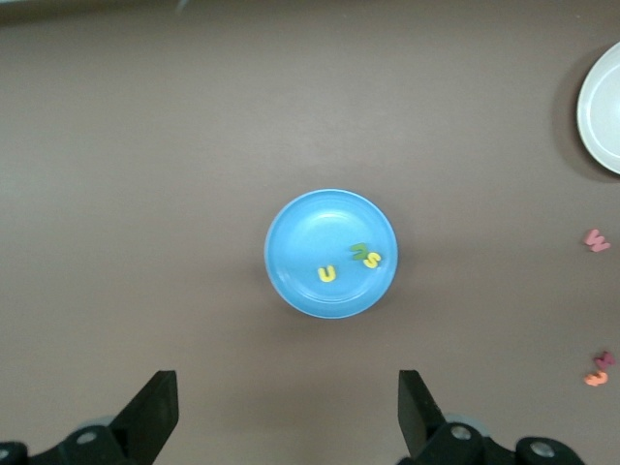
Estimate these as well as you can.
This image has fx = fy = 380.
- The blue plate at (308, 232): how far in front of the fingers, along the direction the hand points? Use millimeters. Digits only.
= 420
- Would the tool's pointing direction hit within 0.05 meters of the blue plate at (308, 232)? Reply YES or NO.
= YES
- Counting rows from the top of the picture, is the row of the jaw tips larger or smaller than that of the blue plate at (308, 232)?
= larger
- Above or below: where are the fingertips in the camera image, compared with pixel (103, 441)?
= above
